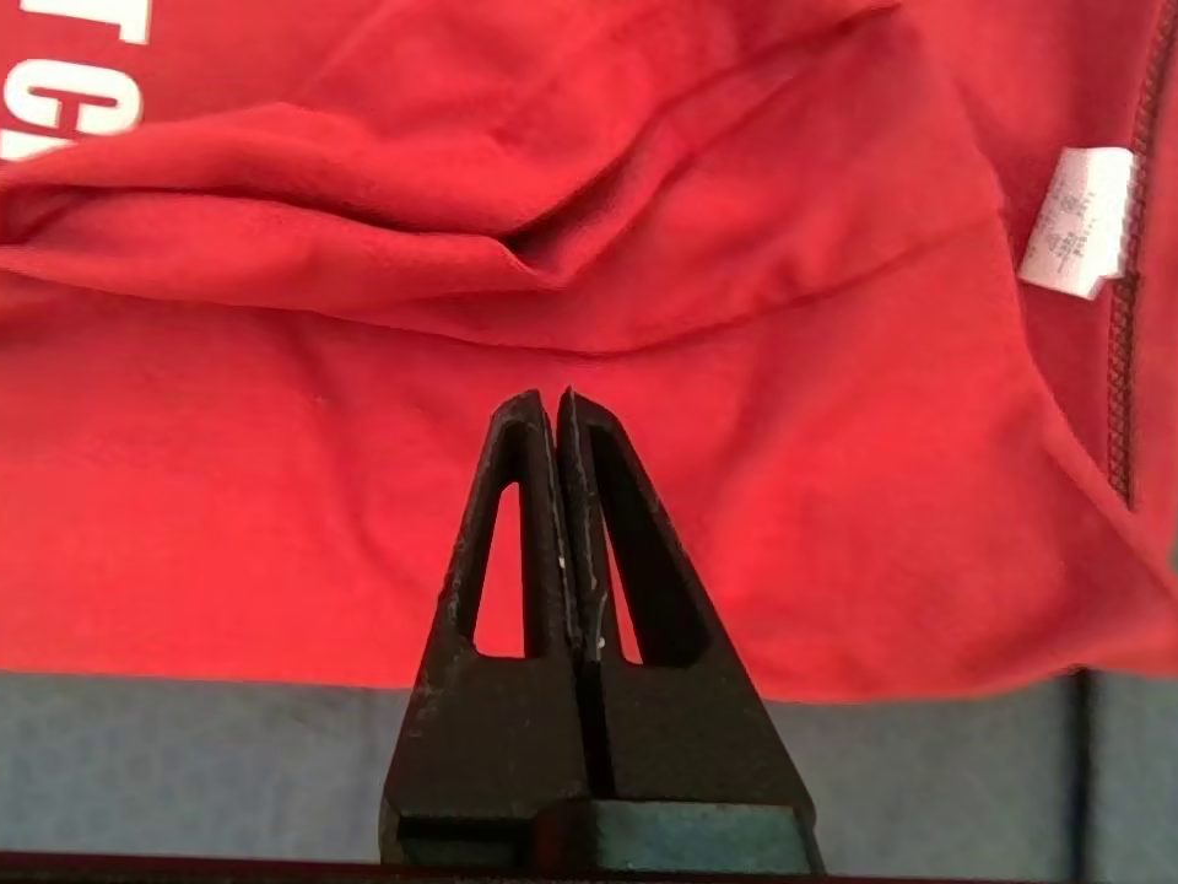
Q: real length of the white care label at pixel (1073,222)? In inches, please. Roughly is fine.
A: 1 in
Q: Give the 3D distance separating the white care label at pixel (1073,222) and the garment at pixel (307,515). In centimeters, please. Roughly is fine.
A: 16 cm
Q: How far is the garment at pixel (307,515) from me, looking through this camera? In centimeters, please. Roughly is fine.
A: 15 cm
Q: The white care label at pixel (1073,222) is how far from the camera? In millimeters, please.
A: 155 mm
